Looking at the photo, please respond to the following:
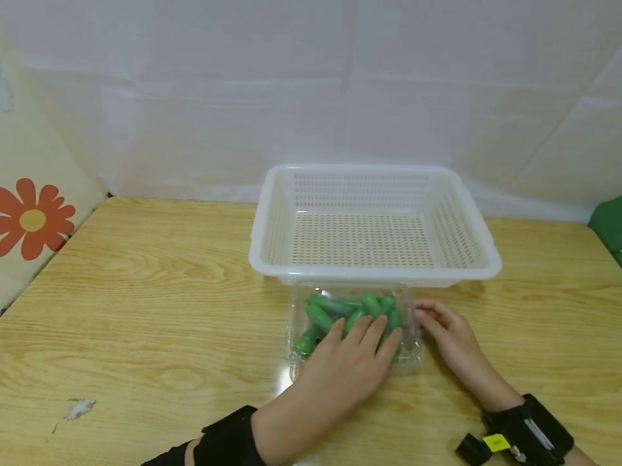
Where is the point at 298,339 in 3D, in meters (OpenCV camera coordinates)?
(-0.015, 0.146, 0.378)

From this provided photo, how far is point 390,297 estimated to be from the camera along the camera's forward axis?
43.4cm

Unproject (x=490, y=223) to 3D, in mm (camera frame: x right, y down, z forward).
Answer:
(357, -21, 594)

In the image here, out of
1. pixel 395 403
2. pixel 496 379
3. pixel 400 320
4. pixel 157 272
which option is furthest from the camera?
pixel 157 272

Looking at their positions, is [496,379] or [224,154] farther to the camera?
[224,154]

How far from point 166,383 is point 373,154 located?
19.46 inches

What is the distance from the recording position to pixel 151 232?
23.74 inches

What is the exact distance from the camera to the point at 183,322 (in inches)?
18.45

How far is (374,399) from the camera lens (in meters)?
0.39

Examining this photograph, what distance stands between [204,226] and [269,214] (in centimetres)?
17.5

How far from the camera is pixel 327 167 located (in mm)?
558

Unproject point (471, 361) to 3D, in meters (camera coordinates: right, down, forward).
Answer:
(0.194, 0.172, 0.360)

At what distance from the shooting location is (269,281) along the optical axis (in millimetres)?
519

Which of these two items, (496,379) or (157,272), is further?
(157,272)

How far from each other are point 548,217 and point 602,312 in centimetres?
22.0

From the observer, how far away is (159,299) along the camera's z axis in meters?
0.50

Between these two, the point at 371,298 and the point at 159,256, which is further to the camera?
the point at 159,256

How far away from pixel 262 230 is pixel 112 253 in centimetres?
30.8

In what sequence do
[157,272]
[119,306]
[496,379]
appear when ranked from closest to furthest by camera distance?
[496,379], [119,306], [157,272]

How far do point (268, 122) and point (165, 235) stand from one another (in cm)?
31.0

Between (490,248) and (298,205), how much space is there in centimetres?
35.1

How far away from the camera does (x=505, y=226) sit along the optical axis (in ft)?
1.91

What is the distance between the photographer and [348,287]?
425 millimetres
